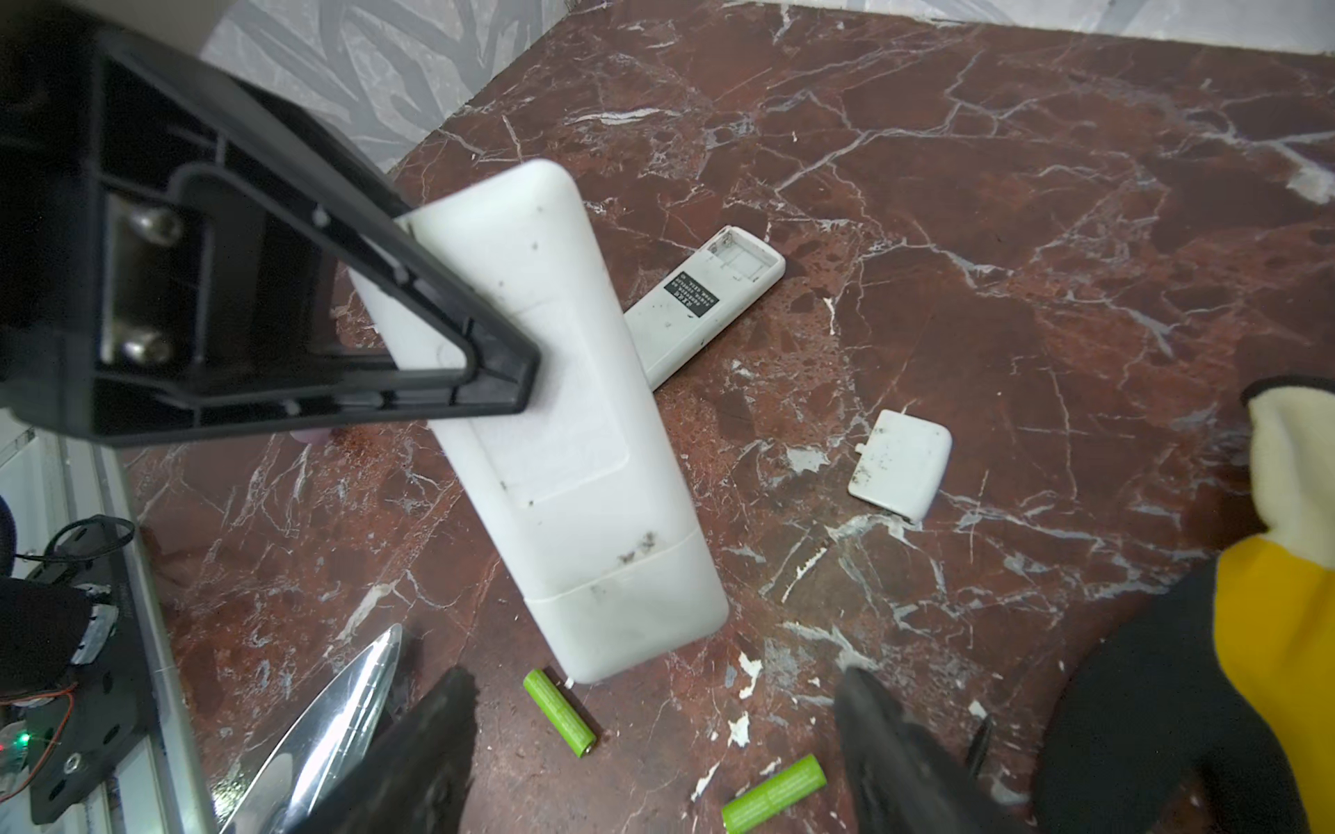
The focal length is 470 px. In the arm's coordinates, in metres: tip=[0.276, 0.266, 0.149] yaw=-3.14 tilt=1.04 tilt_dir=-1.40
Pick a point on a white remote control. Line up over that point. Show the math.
White remote control: at (725, 276)
Where the gripper would land: (734, 710)
Offset right in the picture: about 0.020 m
Offset up in the picture: about 0.224 m
Picture right, in the arm's axes = (cos(yaw), sin(yaw)) = (cos(-3.14), sin(-3.14)) = (-1.000, -0.002)
Picture up, in the arm's axes = (-sin(yaw), cos(yaw)) = (0.002, -1.000)
Move = offset right * picture right + offset up * picture up = 0.020 * (-1.000, -0.002) + 0.224 * (0.002, -1.000) = (-0.020, -0.224) m
New position = tip + move = (0.276, 0.266) + (-0.020, -0.224) = (0.256, 0.042) m
Distance to move = sqrt((-0.020)^2 + (-0.224)^2) = 0.225 m
Lined up to begin with (within 0.02 m)? 0.225 >= 0.02, so no
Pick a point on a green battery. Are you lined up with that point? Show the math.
Green battery: at (553, 705)
Where the gripper would land: (734, 710)
Offset right in the picture: about -0.083 m
Offset up in the picture: about 0.003 m
Picture right, in the arm's axes = (cos(yaw), sin(yaw)) = (cos(-3.14), sin(-3.14)) = (-1.000, -0.002)
Picture up, in the arm's axes = (-sin(yaw), cos(yaw)) = (0.002, -1.000)
Move = offset right * picture right + offset up * picture up = -0.083 * (-1.000, -0.002) + 0.003 * (0.002, -1.000) = (0.083, -0.003) m
New position = tip + move = (0.276, 0.266) + (0.083, -0.003) = (0.359, 0.263) m
Distance to move = sqrt(0.083^2 + (-0.003)^2) = 0.083 m
Lined up (within 0.02 m)? 0.083 >= 0.02, so no
